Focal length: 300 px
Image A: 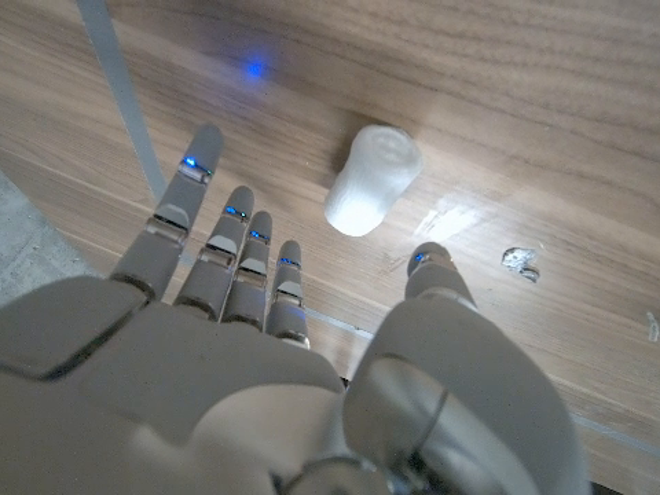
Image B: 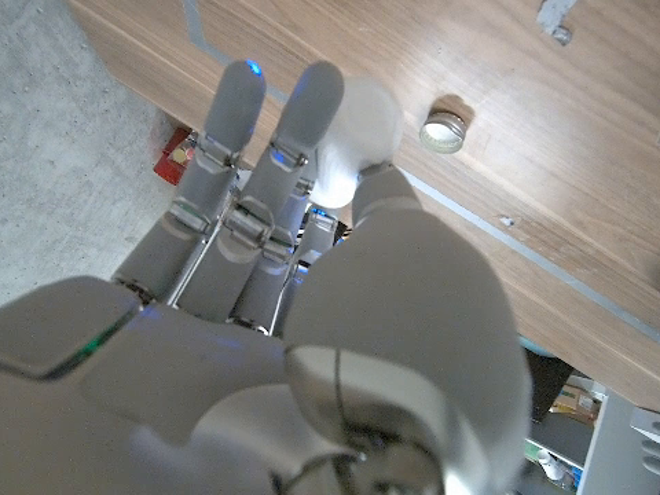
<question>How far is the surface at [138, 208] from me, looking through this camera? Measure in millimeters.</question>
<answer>906</answer>
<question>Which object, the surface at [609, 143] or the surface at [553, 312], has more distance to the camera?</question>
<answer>surface at [553, 312]</answer>
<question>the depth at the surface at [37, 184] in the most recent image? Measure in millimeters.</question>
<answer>503</answer>
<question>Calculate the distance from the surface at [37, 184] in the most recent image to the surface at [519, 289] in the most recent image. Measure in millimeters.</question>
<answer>847</answer>
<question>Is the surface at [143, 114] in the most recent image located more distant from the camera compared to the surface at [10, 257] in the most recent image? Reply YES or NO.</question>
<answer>YES</answer>
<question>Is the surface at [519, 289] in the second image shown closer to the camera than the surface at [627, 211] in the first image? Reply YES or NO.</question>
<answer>NO</answer>
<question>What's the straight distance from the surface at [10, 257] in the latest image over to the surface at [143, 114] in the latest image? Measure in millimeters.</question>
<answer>400</answer>
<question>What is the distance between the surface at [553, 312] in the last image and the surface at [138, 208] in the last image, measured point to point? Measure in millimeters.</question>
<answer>1059</answer>
